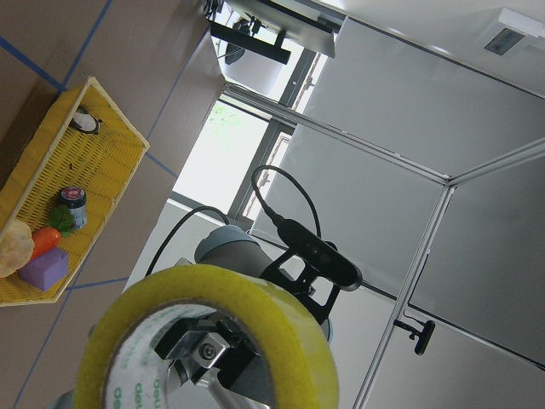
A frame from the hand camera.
The point at (89, 260) is at a depth of 1.03 m.
Looking through the camera, the point at (500, 83) is about 2.70 m away.
The point at (165, 106) is at a depth of 1.07 m.
Behind the point at (25, 188), at a greater camera distance, sits the point at (60, 284), by 0.23 m.
Between the point at (538, 74) and the point at (193, 90), the lens is nearest to the point at (193, 90).
